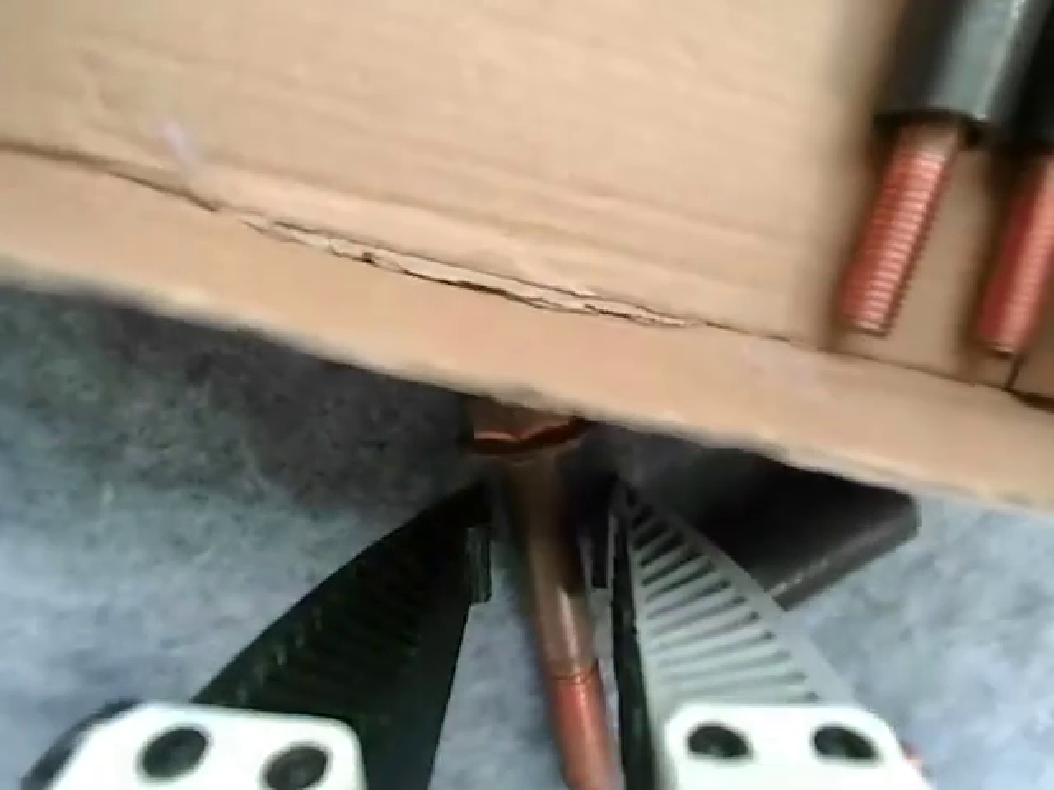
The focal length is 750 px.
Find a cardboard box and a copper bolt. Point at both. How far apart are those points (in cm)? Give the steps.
Cardboard box: pixel (587, 206), depth ≈ 10.5 cm
Copper bolt: pixel (909, 196), depth ≈ 10.1 cm
Difference in the image plane ≈ 4.3 cm
Depth difference = 10.5 − 10.1 = 0.4 cm
Straight-line distance = √(difference in the image plane² + depth difference²) = √(4.3² + 0.4²) = 4.3 cm
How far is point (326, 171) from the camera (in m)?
0.100
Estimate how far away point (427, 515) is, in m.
0.109
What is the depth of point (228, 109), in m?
0.097
